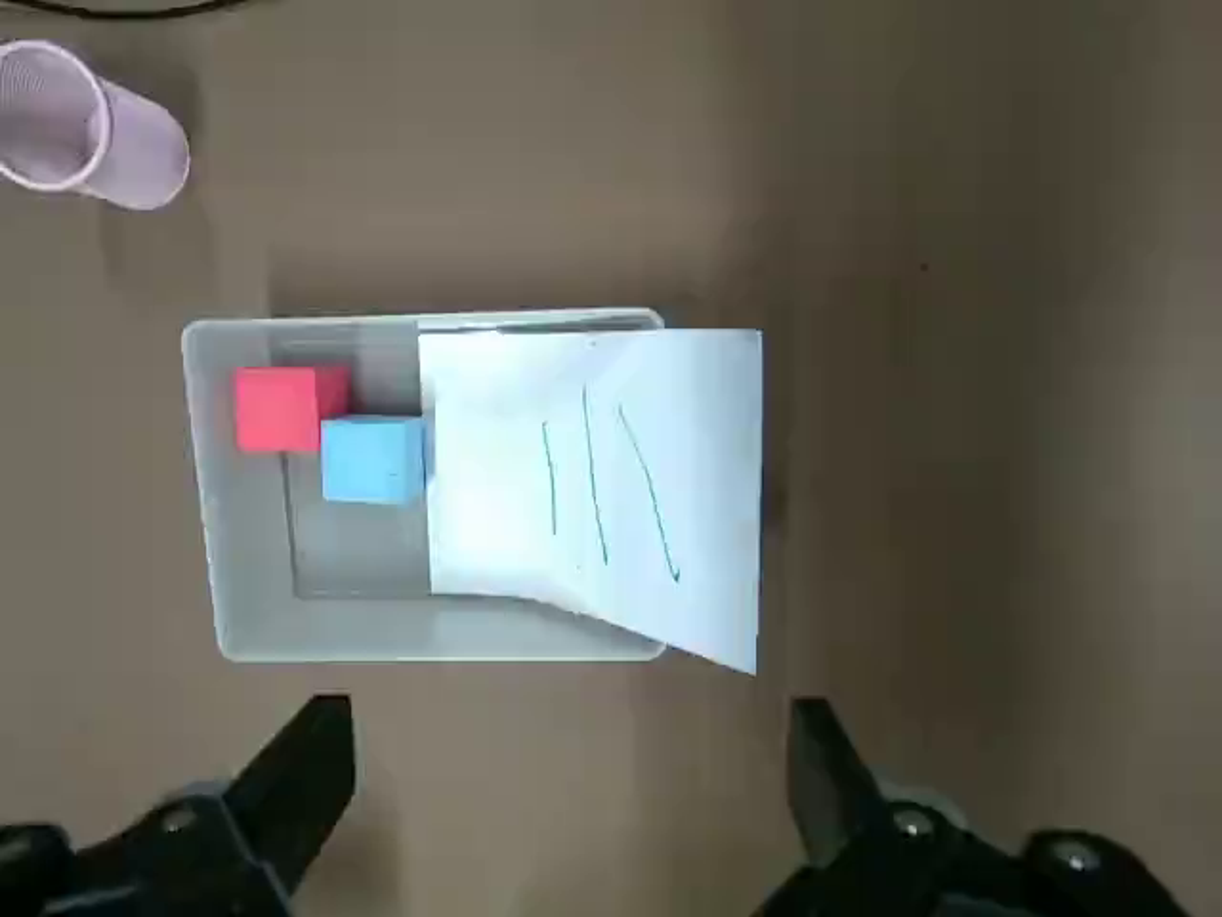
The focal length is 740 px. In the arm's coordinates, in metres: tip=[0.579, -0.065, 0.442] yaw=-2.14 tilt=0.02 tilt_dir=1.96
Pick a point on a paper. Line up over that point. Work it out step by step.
Paper: pixel (596, 459)
Going straight down, the gripper lands at: (618, 463)
Error right in the picture ≈ -0.017 m
Error up in the picture ≈ -0.001 m
Picture right, in the arm's axes = (cos(yaw), sin(yaw)) = (cos(-2.14), sin(-2.14)) = (-0.539, -0.842)
Picture up, in the arm's axes = (-sin(yaw), cos(yaw)) = (0.842, -0.539)
Move = error right · picture right + error up · picture up = -0.017 · (-0.539, -0.842) + (-0.001) · (0.842, -0.539) = (0.008, 0.015) m
New position = tip + move = (0.579, -0.065) + (0.008, 0.015) = (0.587, -0.050) m
Distance to move = √(0.008² + 0.015²) = 0.017 m
Lined up before moving (within 0.02 m)? 0.017 < 0.02, so yes
